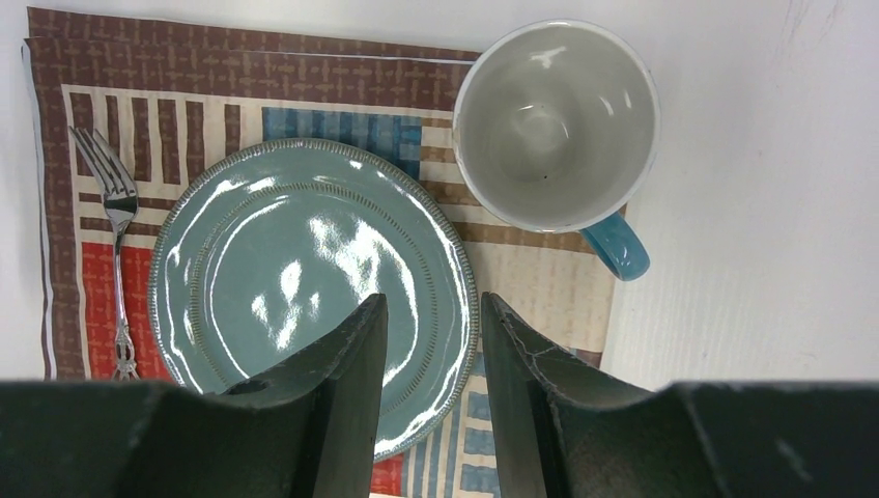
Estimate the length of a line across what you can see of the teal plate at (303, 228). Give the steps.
Physical size ≈ 21.5 cm
Edge pixels: (163, 226), (475, 345)
Size in the image = √((475 - 163)² + (345 - 226)²) = 334 px
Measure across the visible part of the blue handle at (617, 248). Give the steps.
Physical size ≈ 1.8 cm
Edge pixels: (602, 260), (636, 234)
Size in the image = √((636 - 602)² + (260 - 234)²) = 43 px
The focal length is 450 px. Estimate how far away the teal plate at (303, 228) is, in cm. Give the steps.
Distance = focal length · physical size / size in the image = 450 · 21.5 / 334 = 29.0 cm
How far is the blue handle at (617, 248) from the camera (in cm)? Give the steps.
Distance = focal length · physical size / size in the image = 450 · 1.8 / 43 = 18.8 cm
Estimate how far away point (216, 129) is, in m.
0.29
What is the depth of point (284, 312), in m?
0.30
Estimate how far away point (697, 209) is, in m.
0.28
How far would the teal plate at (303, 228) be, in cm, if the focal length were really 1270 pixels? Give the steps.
Distance = focal length · physical size / size in the image = 1270 · 21.5 / 334 = 81.8 cm
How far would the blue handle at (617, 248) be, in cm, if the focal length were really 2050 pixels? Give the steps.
Distance = focal length · physical size / size in the image = 2050 · 1.8 / 43 = 85.8 cm
